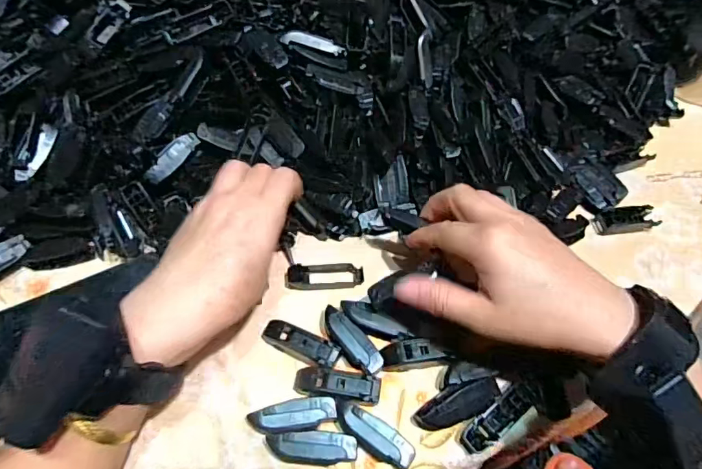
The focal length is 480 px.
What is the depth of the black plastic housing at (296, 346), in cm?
33.2
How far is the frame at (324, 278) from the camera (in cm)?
36.1
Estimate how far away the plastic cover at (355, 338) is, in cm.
32.9
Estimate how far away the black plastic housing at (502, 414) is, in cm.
30.9
